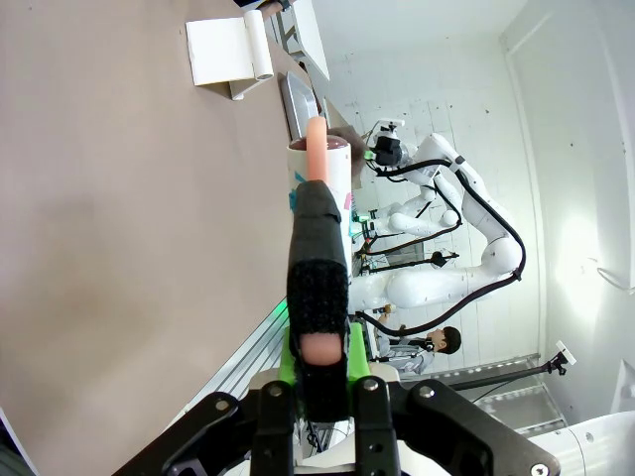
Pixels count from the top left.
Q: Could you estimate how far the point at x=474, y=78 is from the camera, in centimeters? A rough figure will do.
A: About 381cm
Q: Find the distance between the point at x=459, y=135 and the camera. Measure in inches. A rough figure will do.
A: About 158in
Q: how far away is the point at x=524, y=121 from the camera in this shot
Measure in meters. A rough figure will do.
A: About 3.71m
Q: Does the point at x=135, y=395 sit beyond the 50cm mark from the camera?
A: No
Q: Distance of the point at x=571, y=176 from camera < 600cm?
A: Yes
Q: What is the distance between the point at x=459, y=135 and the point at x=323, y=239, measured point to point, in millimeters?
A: About 4501mm
